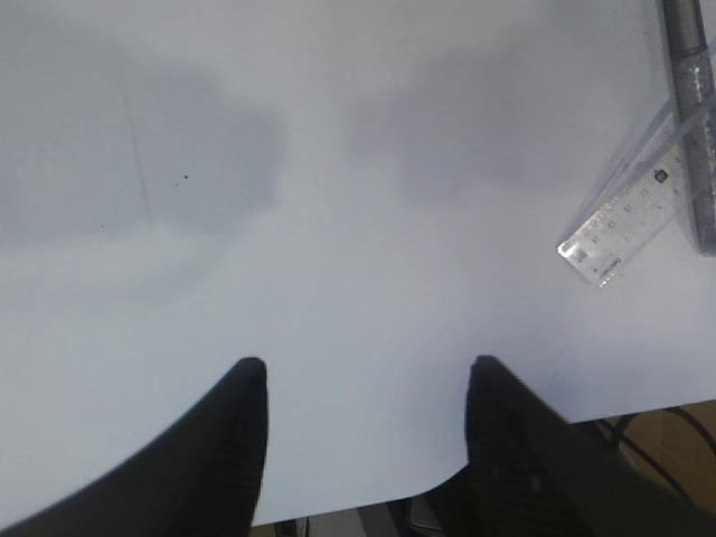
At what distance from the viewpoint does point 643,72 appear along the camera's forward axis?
9.66 inches

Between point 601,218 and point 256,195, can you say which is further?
point 601,218

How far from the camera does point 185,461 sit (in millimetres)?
79

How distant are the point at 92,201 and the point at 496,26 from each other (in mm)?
176

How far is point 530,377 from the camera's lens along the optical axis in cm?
26.4

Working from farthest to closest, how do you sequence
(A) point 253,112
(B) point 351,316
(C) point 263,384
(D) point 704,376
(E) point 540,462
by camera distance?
1. (D) point 704,376
2. (B) point 351,316
3. (A) point 253,112
4. (C) point 263,384
5. (E) point 540,462

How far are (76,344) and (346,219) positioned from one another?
4.65 inches

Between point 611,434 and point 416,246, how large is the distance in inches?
6.10

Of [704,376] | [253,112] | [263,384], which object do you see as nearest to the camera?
[263,384]

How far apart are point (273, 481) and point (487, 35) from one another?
21.3cm

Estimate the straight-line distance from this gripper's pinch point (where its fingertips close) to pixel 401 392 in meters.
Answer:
0.136

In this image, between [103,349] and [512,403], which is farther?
[103,349]

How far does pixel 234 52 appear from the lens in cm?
21.2

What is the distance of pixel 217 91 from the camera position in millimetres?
213

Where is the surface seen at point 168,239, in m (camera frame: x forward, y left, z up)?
(0.220, 0.075, 0.004)

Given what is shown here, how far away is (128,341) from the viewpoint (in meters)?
0.223

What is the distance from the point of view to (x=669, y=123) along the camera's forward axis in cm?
25.2

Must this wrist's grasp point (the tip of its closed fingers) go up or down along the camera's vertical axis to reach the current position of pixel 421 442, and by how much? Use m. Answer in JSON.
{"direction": "down", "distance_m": 0.054}

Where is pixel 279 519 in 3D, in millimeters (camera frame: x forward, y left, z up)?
(250, 36, -121)

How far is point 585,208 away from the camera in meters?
0.252

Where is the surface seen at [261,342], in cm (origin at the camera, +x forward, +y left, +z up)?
(23.4, 4.1, -3.9)

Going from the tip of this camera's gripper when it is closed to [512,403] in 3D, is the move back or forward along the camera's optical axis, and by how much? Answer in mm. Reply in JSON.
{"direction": "back", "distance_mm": 24}

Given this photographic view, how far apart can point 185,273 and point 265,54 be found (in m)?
0.092

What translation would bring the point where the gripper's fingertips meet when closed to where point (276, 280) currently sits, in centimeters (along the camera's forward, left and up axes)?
(11.1, 3.7, 2.3)

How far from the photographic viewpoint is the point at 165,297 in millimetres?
223

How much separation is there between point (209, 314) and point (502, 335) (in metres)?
0.132

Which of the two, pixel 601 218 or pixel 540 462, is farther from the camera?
pixel 601 218
